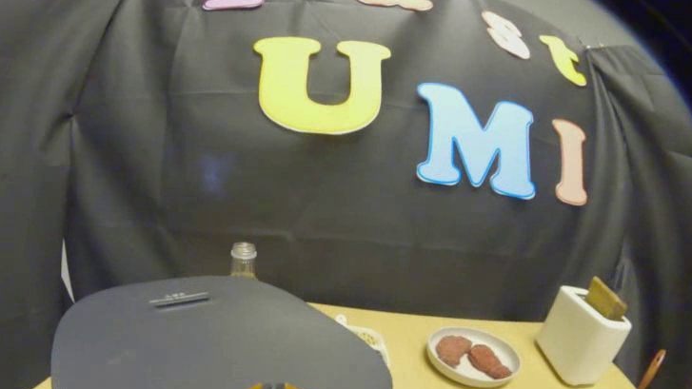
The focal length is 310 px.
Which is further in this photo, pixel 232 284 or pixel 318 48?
pixel 318 48

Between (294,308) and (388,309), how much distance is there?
591 mm

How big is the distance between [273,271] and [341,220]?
22.5 centimetres

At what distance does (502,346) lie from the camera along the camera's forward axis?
504mm

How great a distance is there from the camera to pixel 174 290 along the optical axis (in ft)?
0.72

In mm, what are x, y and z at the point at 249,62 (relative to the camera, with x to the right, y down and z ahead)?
(-223, -409, 709)

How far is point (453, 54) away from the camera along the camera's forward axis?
0.78 meters

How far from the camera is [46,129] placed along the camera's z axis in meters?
0.52

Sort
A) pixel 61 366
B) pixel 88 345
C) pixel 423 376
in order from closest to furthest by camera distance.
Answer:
1. pixel 61 366
2. pixel 88 345
3. pixel 423 376

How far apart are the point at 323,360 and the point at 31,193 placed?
86.5 centimetres

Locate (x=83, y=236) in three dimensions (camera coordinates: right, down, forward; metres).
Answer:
(-0.757, 0.100, 0.635)

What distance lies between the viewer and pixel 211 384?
12.7 cm

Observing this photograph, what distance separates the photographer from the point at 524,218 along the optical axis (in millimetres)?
778

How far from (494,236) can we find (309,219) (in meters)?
0.51

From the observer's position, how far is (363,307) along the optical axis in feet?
2.44

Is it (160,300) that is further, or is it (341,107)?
(341,107)

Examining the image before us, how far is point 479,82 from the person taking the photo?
0.78 metres

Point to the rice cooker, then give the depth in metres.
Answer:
(197, 365), 0.139 metres
